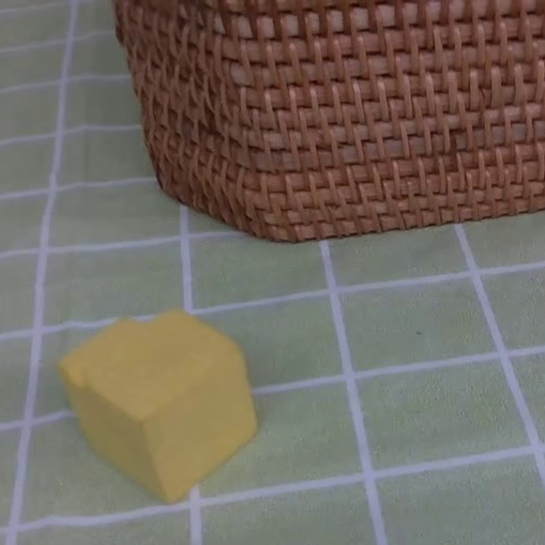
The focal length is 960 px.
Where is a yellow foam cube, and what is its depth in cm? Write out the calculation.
Location: (155, 376)
Edge pixels: (106, 328), (222, 462)
Size in the image = sqrt((222 - 106)**2 + (462 - 328)**2) = 177 px
Physical size ~ 4.8 cm
Depth = focal length * physical size / size in the image = 960 * 4.8 / 177 = 26.0 cm
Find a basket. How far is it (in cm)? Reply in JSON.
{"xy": [346, 119], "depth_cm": 30.8}
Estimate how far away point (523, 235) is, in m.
0.335
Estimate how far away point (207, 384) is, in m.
0.250
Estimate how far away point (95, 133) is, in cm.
39.2
